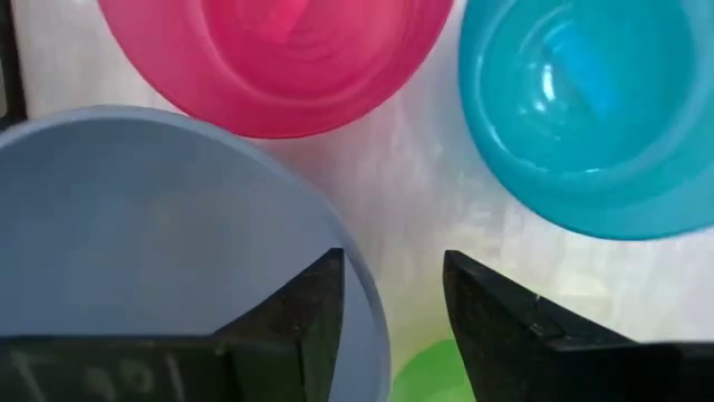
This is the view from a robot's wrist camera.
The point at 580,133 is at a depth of 0.16 meters.
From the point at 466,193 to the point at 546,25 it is 0.08 meters.
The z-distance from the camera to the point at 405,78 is 0.15 meters.
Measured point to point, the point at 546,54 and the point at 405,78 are 0.06 meters apart.
